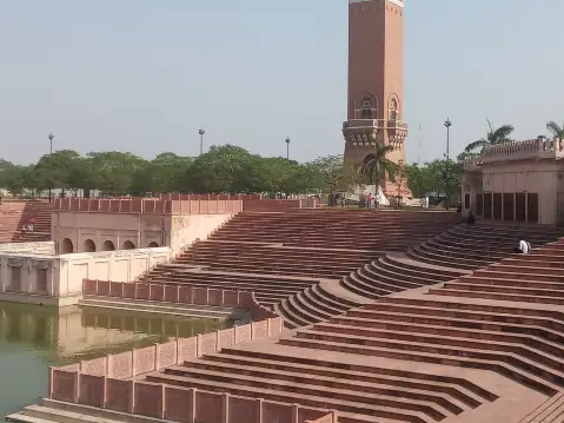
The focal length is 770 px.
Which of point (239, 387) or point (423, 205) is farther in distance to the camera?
point (423, 205)

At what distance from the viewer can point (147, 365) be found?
69.0 ft

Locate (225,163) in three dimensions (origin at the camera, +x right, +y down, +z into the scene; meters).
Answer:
(-5.30, -4.65, 74.28)

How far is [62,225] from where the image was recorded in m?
52.0

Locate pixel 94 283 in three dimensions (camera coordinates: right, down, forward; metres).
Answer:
(-8.97, 3.43, 38.98)

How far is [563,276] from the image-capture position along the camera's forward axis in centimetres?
2391

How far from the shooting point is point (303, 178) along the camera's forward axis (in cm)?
7469

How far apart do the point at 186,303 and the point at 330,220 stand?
38.8 feet

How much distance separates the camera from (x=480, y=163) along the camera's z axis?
38.2 m

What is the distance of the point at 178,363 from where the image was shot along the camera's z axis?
2146cm

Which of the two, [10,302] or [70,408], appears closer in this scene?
[70,408]

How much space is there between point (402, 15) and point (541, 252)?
52507mm

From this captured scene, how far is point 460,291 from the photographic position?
949 inches

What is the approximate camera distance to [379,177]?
201 feet

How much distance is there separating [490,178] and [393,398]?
21559mm

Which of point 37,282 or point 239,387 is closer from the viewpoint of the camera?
point 239,387

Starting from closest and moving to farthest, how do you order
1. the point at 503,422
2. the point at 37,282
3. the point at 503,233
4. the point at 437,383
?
the point at 503,422 < the point at 437,383 < the point at 503,233 < the point at 37,282

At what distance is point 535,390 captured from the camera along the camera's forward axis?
682 inches

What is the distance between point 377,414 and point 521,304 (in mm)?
6836

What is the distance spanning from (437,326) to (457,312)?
35.8 inches

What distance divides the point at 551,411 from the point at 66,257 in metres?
29.2

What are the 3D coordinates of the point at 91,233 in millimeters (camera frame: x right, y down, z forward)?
(-11868, 1335, 50351)

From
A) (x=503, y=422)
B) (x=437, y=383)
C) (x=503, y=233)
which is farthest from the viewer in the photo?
(x=503, y=233)
